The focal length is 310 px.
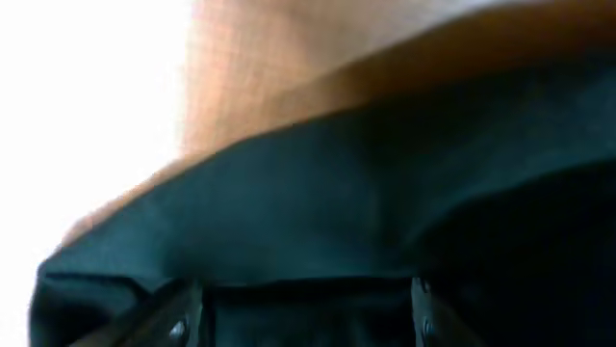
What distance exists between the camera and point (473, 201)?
8.9 centimetres

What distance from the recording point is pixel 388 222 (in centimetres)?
9.1

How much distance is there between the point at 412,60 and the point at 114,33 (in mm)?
64

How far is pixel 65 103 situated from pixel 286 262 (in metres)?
0.070

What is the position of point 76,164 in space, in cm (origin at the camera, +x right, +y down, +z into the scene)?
(-5.9, -0.3, 7.8)

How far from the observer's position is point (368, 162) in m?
0.083

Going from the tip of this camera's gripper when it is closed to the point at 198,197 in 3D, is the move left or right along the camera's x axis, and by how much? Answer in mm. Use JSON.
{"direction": "left", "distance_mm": 29}

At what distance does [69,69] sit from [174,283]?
0.181 feet

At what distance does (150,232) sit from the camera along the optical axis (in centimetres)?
9.0

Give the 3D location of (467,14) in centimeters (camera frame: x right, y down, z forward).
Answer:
(3.4, -3.4, 6.7)

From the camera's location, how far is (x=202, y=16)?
62 millimetres

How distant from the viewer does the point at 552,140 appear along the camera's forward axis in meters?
0.081

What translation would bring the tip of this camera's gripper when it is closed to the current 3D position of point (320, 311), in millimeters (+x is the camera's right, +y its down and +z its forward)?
(4, 12, 8)

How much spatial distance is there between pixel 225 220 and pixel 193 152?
0.022 m

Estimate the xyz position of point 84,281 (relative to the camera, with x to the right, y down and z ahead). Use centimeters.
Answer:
(-7.0, 3.3, 9.6)

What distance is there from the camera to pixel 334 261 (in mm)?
97

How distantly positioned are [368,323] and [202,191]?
0.070 meters

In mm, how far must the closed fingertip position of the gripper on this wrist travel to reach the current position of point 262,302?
18

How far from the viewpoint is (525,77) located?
0.074m

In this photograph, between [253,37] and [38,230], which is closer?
[253,37]

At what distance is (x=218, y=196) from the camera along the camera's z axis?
8.6cm

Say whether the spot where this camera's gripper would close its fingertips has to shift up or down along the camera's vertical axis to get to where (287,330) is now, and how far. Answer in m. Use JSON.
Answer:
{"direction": "down", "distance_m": 0.019}

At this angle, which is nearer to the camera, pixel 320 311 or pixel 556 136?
pixel 556 136

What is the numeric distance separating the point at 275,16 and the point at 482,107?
54 mm
